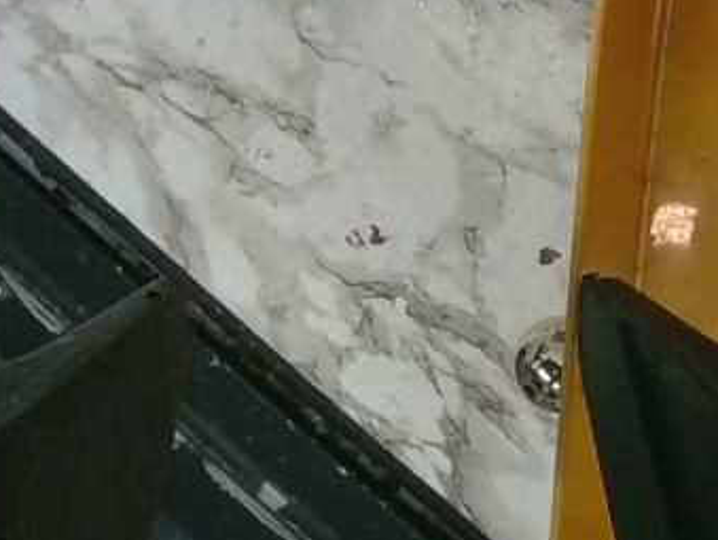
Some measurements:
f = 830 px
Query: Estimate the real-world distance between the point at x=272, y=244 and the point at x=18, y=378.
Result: 305 millimetres
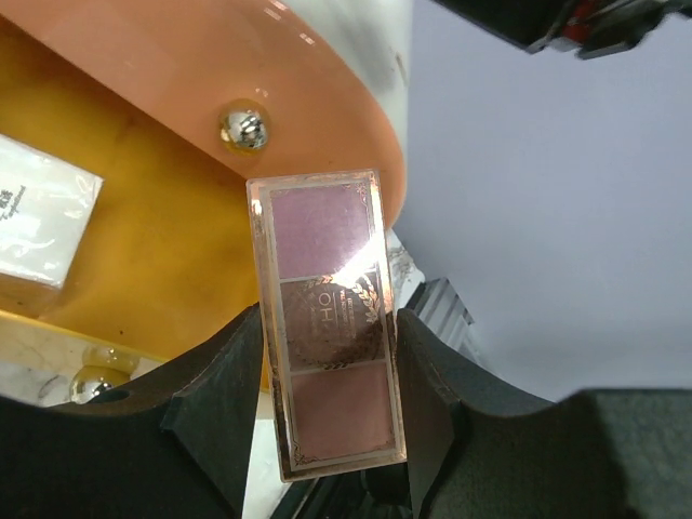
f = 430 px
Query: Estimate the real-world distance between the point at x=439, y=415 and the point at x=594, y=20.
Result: 126 millimetres
